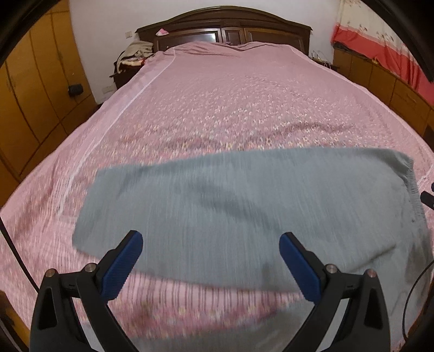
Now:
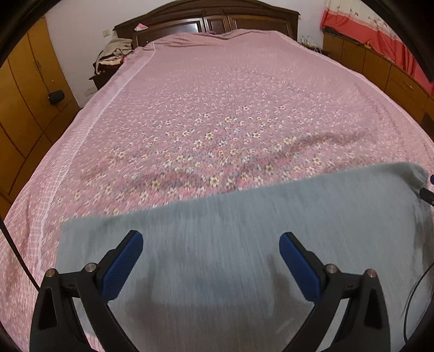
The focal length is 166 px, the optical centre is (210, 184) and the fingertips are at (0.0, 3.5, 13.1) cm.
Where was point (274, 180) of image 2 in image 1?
[272, 148]
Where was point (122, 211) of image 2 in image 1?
[155, 163]
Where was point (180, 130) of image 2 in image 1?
[203, 116]
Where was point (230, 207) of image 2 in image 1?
[240, 159]
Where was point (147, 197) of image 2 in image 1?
[177, 154]
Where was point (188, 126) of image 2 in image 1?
[209, 113]
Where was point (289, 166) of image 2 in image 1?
[284, 141]
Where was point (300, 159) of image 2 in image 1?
[293, 137]
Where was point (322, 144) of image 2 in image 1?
[311, 130]
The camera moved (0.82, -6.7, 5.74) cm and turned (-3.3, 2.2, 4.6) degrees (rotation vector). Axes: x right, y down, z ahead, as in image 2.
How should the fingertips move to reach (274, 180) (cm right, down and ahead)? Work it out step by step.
Same point in image 1: (272, 148)
Lens distortion: too large to triangulate
Depth ~ 15.8 cm
Right of the camera ~ 6.4 cm
Down from the camera ~ -0.4 cm
Offset = (right, down, depth) - fingertips = (6.4, -0.4, 15.8) - (0.0, 3.5, 13.1) = (6.4, -3.9, 2.7) cm
Between the fingers? no
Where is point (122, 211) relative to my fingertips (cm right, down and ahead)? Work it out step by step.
Same point in image 1: (155, 163)
Lens distortion: too large to triangulate
Depth ~ 15.7 cm
Right of the camera ~ -9.3 cm
Down from the camera ~ 2.8 cm
Offset = (right, down, depth) - fingertips = (-9.3, 2.8, 15.7) - (0.0, 3.5, 13.1) = (-9.3, -0.7, 2.6) cm
Between the fingers? no
